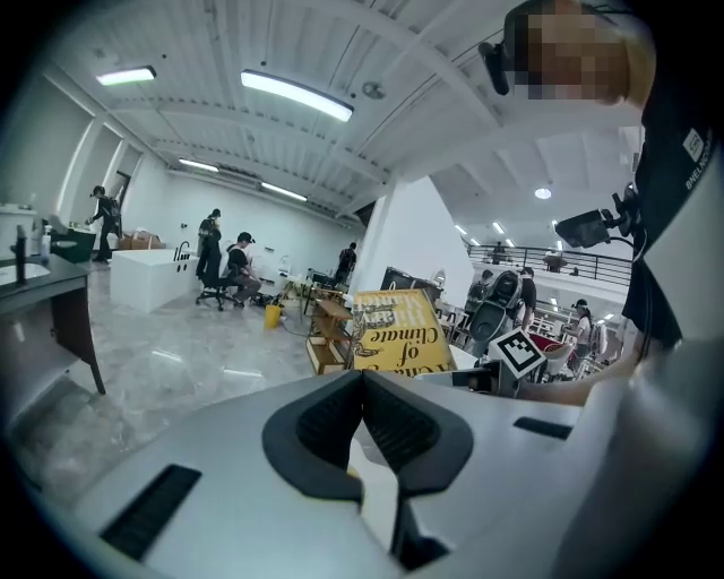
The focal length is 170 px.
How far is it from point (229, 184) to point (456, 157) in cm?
585.7

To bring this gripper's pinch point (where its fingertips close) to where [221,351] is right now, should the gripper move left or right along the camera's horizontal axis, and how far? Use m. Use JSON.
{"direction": "left", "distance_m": 1.502}

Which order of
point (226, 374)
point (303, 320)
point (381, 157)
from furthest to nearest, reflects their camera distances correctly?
1. point (303, 320)
2. point (381, 157)
3. point (226, 374)

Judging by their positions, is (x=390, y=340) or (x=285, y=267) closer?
(x=390, y=340)

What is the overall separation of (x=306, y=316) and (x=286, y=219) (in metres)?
3.454

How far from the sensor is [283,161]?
10.573 feet

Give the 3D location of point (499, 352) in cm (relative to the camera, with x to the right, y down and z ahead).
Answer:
(18.9, 9.2, 18.9)

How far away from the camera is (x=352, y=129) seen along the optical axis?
1.975 m

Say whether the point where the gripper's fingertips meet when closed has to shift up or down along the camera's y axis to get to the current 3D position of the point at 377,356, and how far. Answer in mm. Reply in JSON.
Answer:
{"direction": "down", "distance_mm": 59}

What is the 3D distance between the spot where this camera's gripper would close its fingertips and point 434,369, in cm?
18.4

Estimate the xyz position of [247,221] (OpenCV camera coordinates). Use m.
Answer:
(-3.639, -2.049, 4.576)

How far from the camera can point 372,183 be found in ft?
11.041

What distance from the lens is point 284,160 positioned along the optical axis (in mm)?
3153

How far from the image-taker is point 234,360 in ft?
4.586

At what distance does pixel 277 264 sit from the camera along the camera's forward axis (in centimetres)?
533.9

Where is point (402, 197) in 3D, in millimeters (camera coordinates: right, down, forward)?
(636, -1432, 2525)

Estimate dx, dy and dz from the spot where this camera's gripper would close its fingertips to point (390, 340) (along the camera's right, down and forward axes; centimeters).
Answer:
(4.0, 4.0, 16.7)

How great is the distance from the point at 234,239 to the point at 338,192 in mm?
3562

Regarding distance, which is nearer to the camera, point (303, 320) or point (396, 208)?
point (396, 208)

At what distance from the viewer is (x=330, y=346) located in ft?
7.290

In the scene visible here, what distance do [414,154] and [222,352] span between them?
363.1 cm

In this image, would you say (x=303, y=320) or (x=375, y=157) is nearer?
(x=375, y=157)

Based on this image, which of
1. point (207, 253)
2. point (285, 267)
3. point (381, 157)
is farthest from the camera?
point (285, 267)

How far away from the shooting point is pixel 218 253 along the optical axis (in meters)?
2.138

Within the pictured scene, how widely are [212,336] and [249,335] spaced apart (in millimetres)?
483

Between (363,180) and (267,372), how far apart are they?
385.6 cm

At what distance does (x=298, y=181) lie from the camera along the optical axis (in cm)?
390.1
